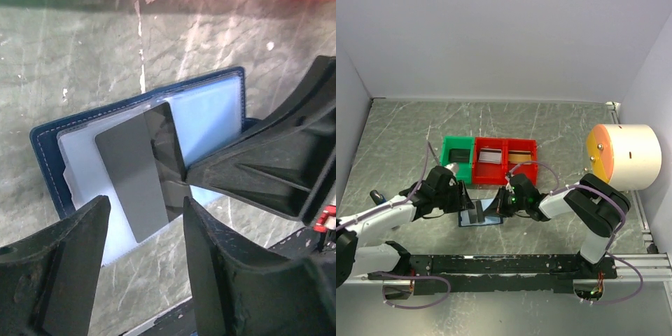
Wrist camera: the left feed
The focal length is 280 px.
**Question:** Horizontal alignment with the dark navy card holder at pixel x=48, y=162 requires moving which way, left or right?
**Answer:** left

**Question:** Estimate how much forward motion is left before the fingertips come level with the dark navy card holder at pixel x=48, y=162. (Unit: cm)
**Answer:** around 1.9 cm

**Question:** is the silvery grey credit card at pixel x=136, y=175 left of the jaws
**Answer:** yes

